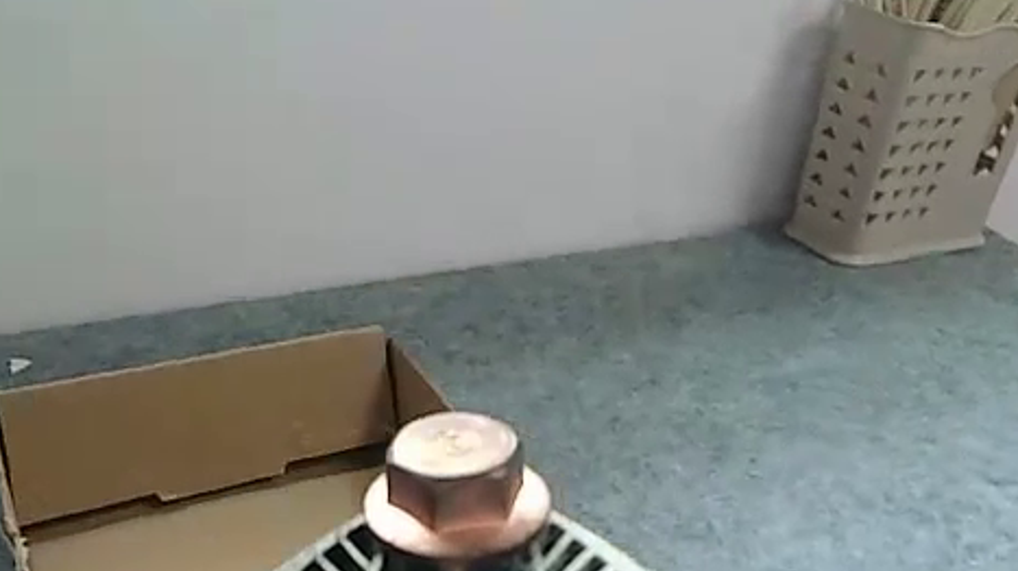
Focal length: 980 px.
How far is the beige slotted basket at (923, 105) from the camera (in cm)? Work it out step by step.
Actual size: about 15.2 cm
Edge pixels: (891, 260), (950, 32)
Size in pixels = sqrt((950 - 891)^2 + (260 - 32)^2) = 236 px
Distance = focal length * actual size / size in pixels = 980 * 15.2 / 236 = 63.1 cm
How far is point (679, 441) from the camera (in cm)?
45.9
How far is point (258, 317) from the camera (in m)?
0.51
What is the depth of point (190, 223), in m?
0.49
